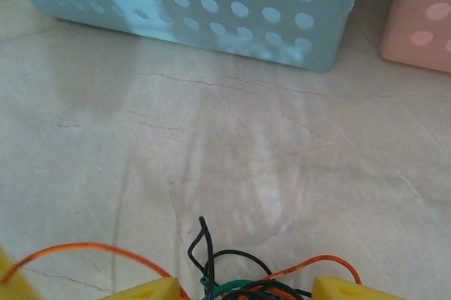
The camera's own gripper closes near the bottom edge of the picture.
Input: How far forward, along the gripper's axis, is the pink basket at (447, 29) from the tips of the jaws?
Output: 7.1 cm.
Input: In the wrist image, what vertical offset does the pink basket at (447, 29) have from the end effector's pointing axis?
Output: 7.2 cm up.
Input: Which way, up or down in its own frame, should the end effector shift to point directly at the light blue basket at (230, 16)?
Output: Up.
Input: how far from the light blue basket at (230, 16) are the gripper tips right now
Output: 11.9 cm.
